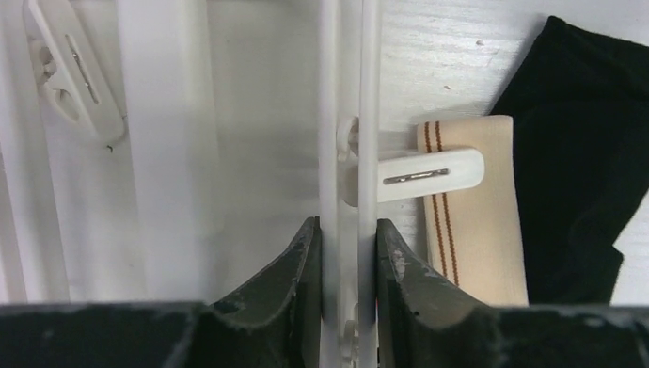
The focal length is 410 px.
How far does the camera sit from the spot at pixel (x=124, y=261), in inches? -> 6.9 inches
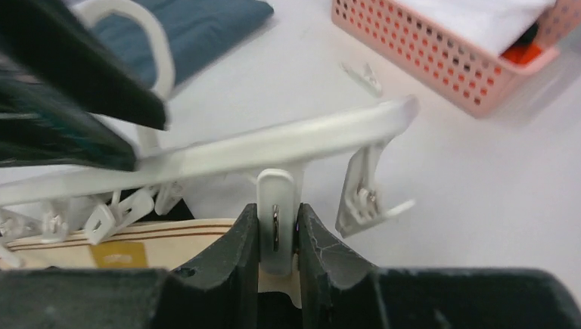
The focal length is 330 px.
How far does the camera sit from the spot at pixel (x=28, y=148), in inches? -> 4.7 inches
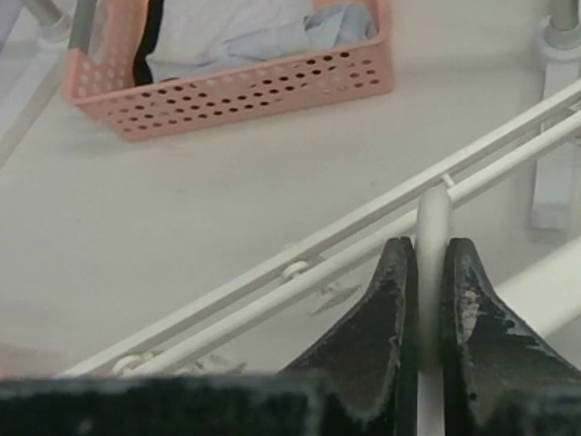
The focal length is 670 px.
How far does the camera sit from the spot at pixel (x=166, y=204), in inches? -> 25.3 inches
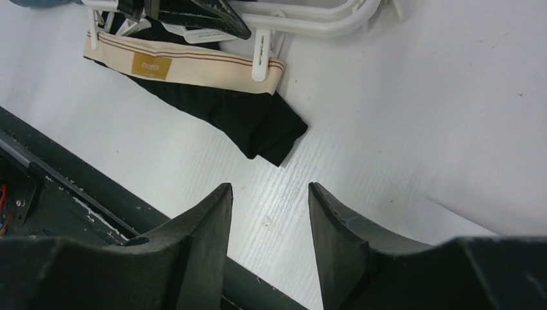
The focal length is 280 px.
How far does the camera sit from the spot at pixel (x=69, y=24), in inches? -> 15.8 inches
